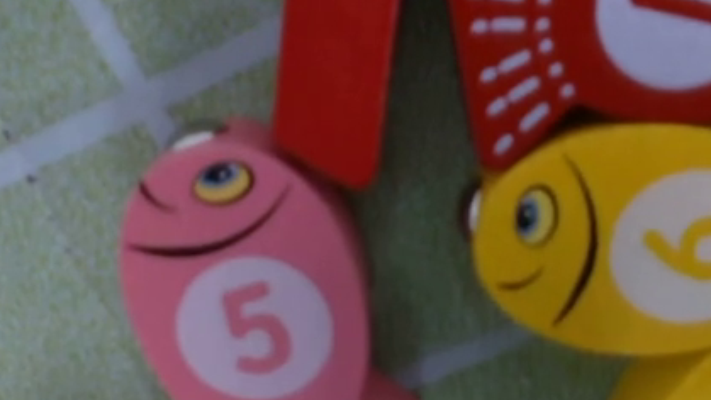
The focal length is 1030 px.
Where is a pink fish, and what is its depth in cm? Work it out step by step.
Location: (243, 268)
Opposite edges: (149, 362), (365, 281)
Span in the image = sqrt((365 - 149)^2 + (362 - 281)^2) = 231 px
Actual span ≈ 2.1 cm
Distance = focal length * actual span / span in the image = 1030 * 2.1 / 231 = 9.4 cm
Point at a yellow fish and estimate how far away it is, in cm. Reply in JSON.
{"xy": [630, 238], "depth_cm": 9.1}
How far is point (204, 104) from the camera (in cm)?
9.9
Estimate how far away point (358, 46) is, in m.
0.085
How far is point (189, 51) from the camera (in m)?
0.098
